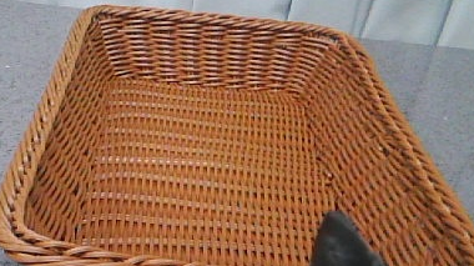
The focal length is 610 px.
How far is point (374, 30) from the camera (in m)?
0.74
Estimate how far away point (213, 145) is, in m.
0.47
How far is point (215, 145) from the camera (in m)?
0.47
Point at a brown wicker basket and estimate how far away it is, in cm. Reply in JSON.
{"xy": [190, 149], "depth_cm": 45.9}
